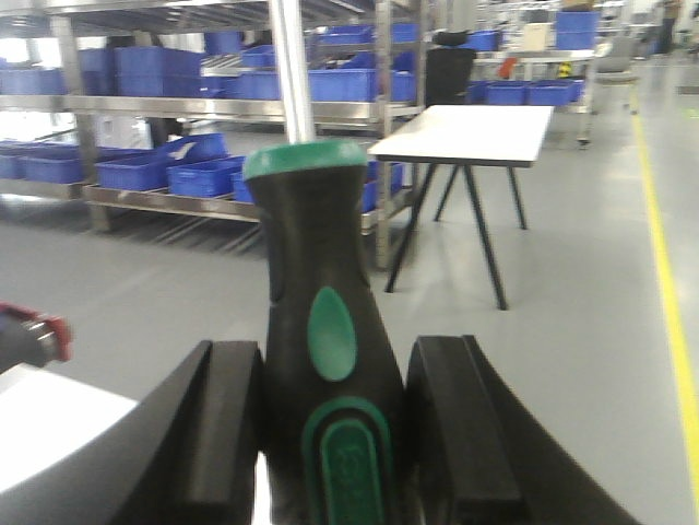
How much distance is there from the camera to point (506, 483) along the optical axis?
0.07 m

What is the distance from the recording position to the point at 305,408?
0.10 metres

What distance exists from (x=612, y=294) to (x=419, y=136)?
42.91 inches

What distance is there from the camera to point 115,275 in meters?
2.82

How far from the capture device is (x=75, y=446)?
743 millimetres

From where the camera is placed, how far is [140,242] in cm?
321.8

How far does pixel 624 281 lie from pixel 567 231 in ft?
2.01

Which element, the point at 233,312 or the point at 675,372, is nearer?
the point at 675,372

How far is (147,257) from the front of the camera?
3002 mm

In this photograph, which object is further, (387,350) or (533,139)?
(533,139)

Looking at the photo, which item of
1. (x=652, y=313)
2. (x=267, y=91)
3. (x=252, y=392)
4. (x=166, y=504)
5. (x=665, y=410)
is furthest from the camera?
(x=267, y=91)

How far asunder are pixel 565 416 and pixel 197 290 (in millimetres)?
1695

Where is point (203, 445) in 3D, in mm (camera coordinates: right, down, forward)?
(-20, 31, 81)

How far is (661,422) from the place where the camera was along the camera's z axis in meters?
1.66

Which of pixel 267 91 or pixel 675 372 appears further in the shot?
pixel 267 91

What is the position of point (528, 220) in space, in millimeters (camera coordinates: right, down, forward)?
(1123, -113, 3219)

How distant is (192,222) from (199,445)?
11.599ft

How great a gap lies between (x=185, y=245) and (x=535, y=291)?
1.93m

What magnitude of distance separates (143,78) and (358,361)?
339.7 centimetres

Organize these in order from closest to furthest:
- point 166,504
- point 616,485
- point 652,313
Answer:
point 166,504, point 616,485, point 652,313

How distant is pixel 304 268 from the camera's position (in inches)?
4.04

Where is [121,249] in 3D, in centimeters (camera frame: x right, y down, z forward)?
(-125.3, 6.0, 312.1)

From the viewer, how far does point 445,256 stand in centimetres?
281.4
